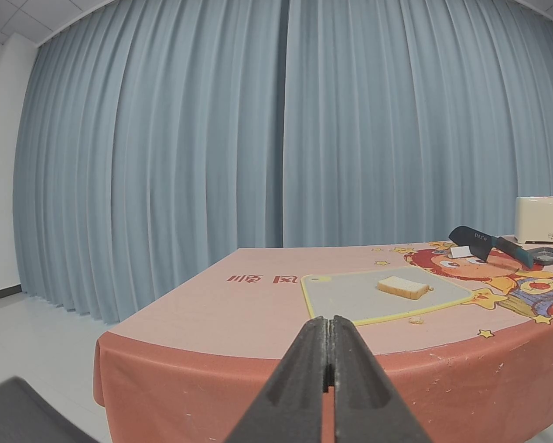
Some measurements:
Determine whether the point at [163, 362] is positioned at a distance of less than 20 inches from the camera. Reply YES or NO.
YES.

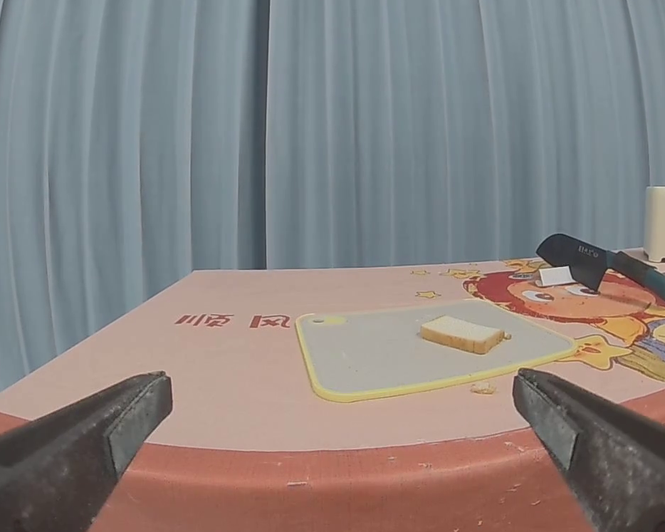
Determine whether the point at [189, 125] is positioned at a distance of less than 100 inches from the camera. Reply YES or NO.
YES.

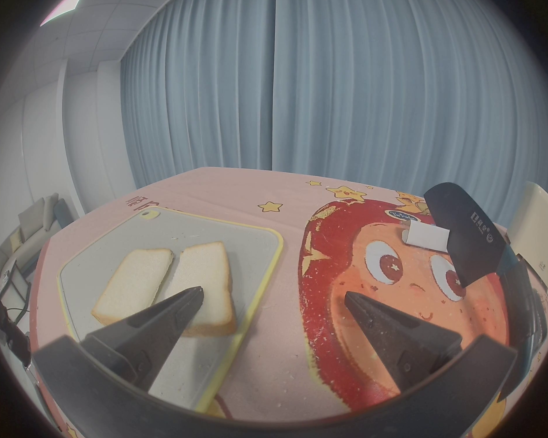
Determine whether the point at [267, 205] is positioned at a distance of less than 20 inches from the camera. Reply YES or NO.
YES.

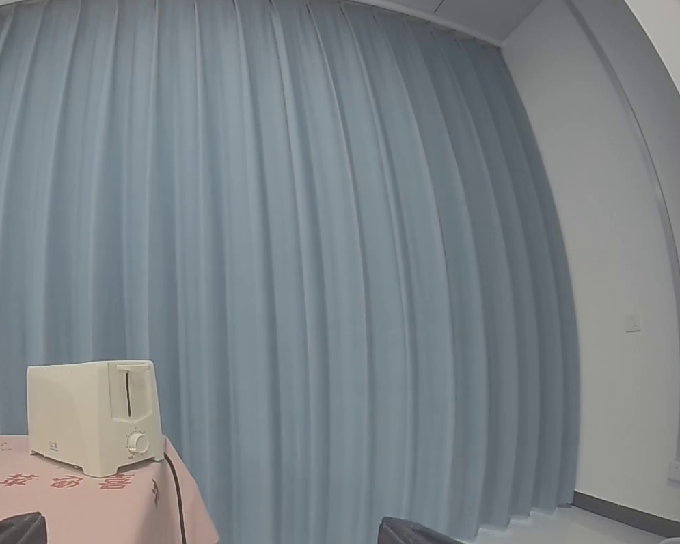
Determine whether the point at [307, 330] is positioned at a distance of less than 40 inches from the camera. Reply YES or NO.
NO.

